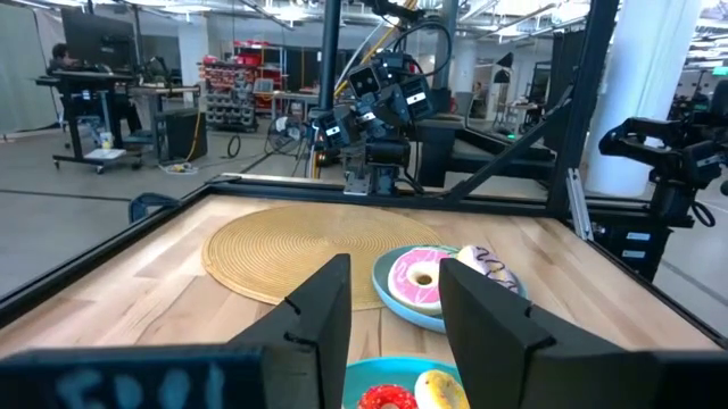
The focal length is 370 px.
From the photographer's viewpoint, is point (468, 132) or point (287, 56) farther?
point (287, 56)

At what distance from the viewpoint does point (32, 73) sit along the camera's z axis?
12.939 ft

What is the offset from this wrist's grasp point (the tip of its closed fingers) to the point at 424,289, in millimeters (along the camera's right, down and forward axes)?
(52, 69, 287)

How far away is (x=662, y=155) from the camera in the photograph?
67.2 centimetres

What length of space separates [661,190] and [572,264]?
344 millimetres

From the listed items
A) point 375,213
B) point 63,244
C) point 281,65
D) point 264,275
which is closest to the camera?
point 264,275

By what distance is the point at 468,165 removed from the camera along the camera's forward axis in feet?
3.301

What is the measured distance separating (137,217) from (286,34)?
4.490 m

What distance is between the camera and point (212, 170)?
3279 mm

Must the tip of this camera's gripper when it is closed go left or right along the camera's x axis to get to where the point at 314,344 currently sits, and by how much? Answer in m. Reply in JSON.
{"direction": "left", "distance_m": 0.019}

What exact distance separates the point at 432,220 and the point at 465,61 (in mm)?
4026

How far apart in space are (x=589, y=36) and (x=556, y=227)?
340 millimetres

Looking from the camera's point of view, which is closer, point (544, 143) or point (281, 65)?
point (544, 143)

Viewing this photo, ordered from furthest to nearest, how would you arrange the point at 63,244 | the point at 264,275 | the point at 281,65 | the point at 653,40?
the point at 281,65
the point at 653,40
the point at 63,244
the point at 264,275

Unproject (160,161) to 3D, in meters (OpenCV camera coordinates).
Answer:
(-1.940, -0.428, 3.443)

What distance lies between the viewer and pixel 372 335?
0.372 m

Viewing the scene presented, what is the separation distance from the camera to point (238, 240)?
21.52 inches

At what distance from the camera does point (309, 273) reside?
1.560ft

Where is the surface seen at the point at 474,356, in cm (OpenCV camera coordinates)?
(2.4, 3.3, 8.2)

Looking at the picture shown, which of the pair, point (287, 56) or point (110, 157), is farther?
point (287, 56)

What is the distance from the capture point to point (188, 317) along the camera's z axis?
1.238 ft

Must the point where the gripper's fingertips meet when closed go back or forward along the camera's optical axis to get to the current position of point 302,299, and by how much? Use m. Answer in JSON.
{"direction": "back", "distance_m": 0.034}

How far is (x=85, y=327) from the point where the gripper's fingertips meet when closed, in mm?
385

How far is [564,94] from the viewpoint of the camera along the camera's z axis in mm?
687

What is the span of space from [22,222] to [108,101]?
1611 mm

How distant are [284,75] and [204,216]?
13.896 feet

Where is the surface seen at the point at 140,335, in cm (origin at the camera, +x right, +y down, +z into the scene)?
(-21.6, 12.3, 34.7)
